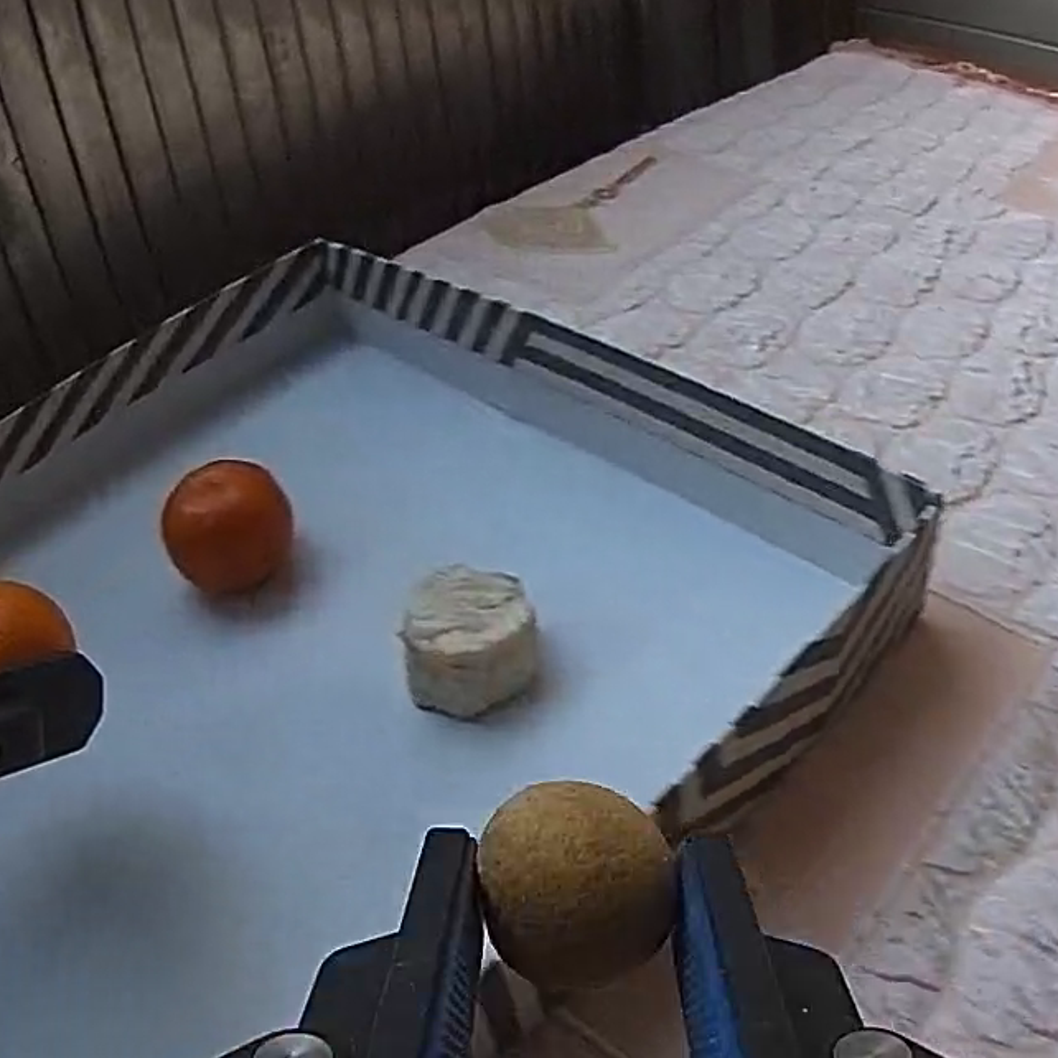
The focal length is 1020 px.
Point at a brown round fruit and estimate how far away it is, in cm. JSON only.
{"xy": [575, 884], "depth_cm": 10.9}
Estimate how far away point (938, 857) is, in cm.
18.3
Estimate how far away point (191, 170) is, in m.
0.41
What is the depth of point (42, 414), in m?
0.27
